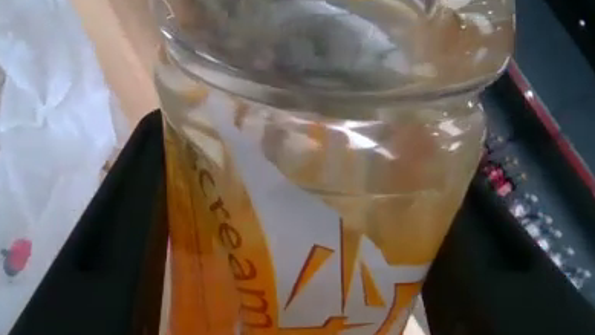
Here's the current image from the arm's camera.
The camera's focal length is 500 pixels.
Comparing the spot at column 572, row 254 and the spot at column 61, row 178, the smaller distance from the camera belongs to the spot at column 61, row 178.
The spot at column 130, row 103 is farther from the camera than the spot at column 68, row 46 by seventeen centimetres.
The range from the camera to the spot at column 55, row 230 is thirty-one centimetres.
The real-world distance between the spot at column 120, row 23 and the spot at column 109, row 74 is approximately six centimetres.
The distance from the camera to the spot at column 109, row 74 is fifty-three centimetres.
